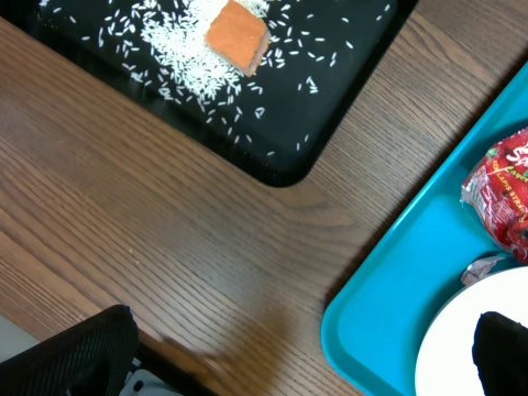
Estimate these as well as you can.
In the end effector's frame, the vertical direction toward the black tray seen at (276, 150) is down.
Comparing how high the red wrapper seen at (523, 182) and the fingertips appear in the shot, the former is higher.
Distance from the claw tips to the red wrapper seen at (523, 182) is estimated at 0.241 m.
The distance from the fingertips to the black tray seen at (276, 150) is 0.210 m.
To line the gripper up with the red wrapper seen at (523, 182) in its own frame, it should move 0.163 m to the right and 0.034 m down.
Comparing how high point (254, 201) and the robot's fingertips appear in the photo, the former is higher.
